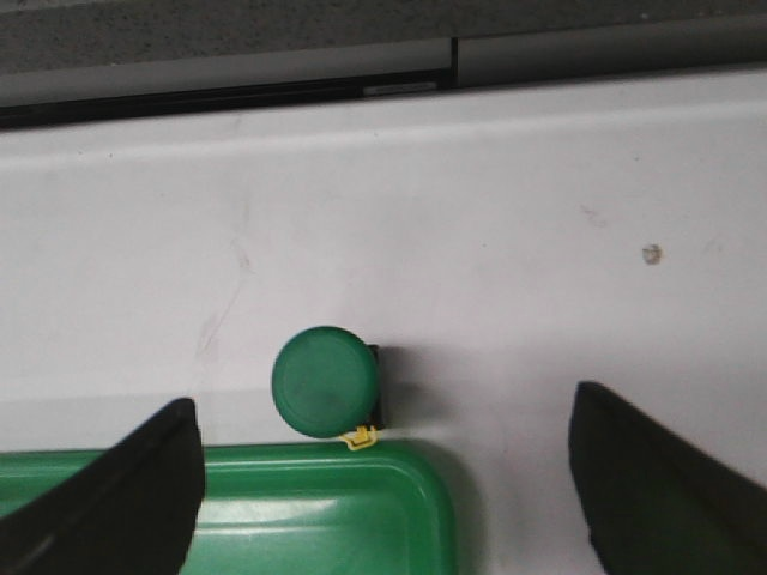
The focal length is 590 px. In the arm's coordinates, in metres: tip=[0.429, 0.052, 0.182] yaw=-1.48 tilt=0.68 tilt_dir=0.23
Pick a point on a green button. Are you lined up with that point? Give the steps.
Green button: at (326, 370)
Where the gripper would land if lowered vertically: (435, 453)
Gap right in the image ~ -0.033 m
Gap up in the image ~ 0.027 m
Image right, in the arm's axes = (cos(yaw), sin(yaw)) = (cos(-1.48), sin(-1.48)) = (0.091, -0.996)
Image up, in the arm's axes = (-sin(yaw), cos(yaw)) = (0.996, 0.091)
Move = gap right * image right + gap up * image up = -0.033 * (0.091, -0.996) + 0.027 * (0.996, 0.091) = (0.024, 0.035) m
Target = tip + move = (0.429, 0.052) + (0.024, 0.035) = (0.453, 0.087) m
Length of the move = sqrt(0.024**2 + 0.035**2) = 0.042 m
Lined up (within 0.02 m)? 0.042 >= 0.02, so no
